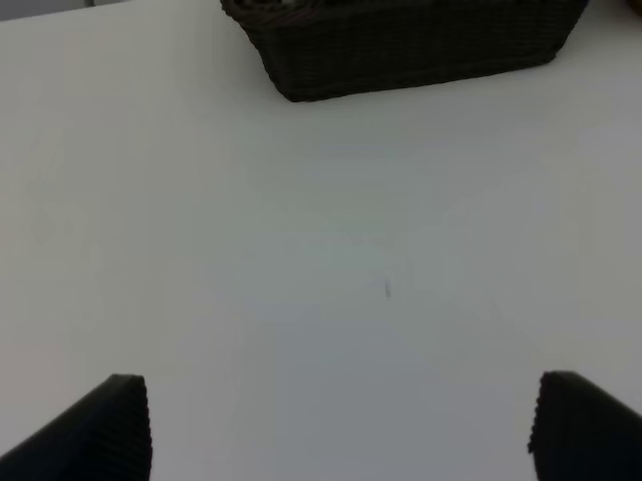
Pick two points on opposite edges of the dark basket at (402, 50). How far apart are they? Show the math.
Physical span ~ 24.1 cm
Opposite edges: (258, 51), (559, 51)
Span in pixels = 559 - 258 = 301 px
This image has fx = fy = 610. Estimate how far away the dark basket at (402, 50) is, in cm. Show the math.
Depth = focal length * physical span / span in pixels = 610 * 24.1 / 301 = 48.8 cm
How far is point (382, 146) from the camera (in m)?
0.481
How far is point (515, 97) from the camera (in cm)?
50.2
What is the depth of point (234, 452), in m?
0.355
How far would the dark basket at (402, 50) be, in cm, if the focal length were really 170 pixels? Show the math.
Depth = focal length * physical span / span in pixels = 170 * 24.1 / 301 = 13.6 cm
